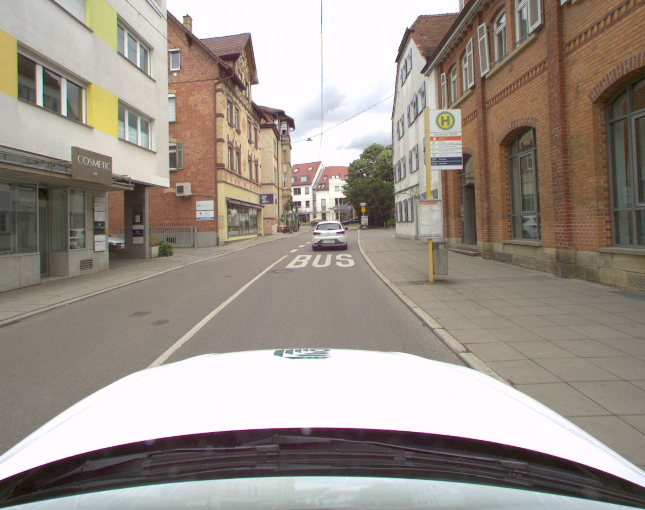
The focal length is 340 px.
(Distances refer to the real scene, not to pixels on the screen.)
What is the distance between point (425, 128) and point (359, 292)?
3.97 metres

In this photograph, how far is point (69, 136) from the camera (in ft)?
29.4

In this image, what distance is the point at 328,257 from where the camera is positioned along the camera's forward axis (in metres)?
13.9

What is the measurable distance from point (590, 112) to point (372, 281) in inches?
221

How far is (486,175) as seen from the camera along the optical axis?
442 inches

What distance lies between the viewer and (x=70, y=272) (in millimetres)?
9351

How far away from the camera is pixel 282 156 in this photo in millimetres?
42619

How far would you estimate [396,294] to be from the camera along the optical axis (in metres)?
7.12

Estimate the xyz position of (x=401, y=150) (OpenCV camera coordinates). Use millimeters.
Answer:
(5019, -6720, 22230)

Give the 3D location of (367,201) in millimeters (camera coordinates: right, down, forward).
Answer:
(5219, -6467, 41705)

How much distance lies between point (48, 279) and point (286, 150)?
36.7 meters

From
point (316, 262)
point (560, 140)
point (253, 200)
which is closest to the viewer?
point (560, 140)

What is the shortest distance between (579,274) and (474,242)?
20.1 ft

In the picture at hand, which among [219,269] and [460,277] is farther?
[219,269]

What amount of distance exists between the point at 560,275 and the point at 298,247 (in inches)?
512

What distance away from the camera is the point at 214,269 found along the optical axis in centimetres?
1117

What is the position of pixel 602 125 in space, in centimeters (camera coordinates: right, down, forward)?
(549, -254, 703)

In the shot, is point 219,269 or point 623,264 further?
point 219,269

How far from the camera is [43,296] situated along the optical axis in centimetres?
703

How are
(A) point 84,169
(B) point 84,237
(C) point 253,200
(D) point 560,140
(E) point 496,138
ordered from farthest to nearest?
1. (C) point 253,200
2. (E) point 496,138
3. (B) point 84,237
4. (A) point 84,169
5. (D) point 560,140

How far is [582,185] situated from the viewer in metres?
7.46

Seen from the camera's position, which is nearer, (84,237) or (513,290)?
(513,290)

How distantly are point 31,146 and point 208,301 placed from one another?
620 cm
